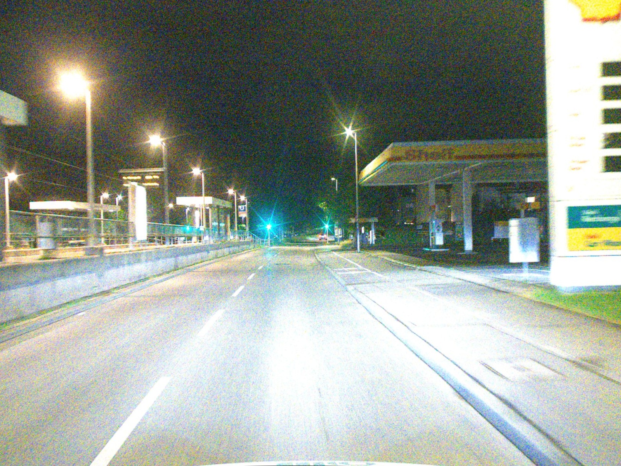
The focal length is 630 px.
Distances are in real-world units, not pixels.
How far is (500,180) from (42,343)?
45.3 metres

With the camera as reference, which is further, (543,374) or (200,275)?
(200,275)

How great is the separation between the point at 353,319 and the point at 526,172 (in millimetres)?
33348

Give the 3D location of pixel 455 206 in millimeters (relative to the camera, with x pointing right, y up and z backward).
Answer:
(15787, 2780, -68561)

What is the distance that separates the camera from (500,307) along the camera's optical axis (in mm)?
10952

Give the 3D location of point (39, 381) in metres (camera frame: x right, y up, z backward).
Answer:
(-2.90, -1.51, -6.63)

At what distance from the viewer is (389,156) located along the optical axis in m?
33.0

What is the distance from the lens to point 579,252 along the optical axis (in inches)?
449

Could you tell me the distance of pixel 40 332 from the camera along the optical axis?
10.2 metres

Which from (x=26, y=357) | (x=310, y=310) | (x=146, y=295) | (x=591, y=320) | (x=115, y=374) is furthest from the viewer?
(x=146, y=295)

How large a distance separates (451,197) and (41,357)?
65.4m

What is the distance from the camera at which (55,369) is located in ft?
24.1

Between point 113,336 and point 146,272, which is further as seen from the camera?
point 146,272

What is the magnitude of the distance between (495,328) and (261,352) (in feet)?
10.8

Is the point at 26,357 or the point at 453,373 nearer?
the point at 453,373

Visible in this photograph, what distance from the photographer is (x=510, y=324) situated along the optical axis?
9.22 m

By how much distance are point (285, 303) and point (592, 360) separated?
810 centimetres

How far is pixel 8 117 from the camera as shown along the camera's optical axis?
10.8 m

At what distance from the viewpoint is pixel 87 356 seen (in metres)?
8.05

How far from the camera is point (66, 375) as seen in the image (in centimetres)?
683

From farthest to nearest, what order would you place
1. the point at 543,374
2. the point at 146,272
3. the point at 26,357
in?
the point at 146,272 > the point at 26,357 > the point at 543,374

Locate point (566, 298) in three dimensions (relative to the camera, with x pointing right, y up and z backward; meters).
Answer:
(4.48, -1.09, -11.13)

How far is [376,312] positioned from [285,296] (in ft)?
15.1
